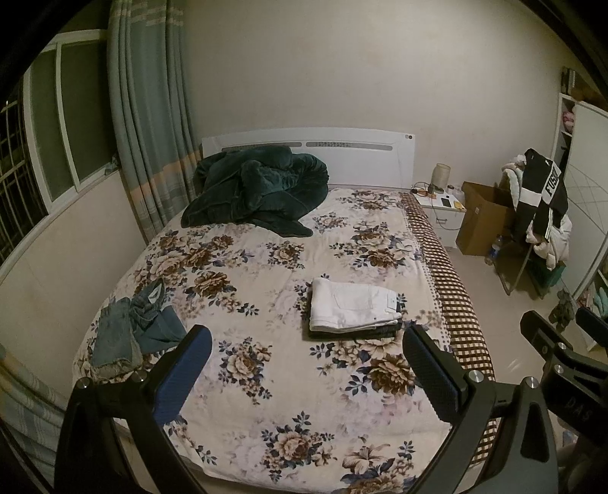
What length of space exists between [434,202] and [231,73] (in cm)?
196.8

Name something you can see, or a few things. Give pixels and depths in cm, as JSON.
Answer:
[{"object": "flowered bedspread", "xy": [266, 399], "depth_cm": 59.8}]

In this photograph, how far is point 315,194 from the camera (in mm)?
1557

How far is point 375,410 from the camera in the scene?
22.03 inches

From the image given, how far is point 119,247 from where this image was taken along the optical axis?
48.18 inches

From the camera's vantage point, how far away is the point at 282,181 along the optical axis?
56.14 inches

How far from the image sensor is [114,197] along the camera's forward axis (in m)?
1.128

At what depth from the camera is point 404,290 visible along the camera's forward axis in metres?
0.898

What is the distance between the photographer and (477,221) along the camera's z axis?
1.574 metres

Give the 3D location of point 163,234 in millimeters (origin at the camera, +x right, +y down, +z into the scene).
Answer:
(-905, -145, 1298)

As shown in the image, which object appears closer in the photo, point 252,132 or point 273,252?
point 273,252

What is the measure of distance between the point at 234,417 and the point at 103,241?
132.8 cm

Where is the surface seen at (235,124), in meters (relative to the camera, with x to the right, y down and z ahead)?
(-0.605, -1.146, 1.729)

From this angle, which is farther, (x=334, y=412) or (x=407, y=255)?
(x=407, y=255)

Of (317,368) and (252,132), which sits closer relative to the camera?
(317,368)

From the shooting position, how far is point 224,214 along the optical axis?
132.5cm

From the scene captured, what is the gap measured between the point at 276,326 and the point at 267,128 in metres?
1.619

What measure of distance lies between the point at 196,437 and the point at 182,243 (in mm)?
1020
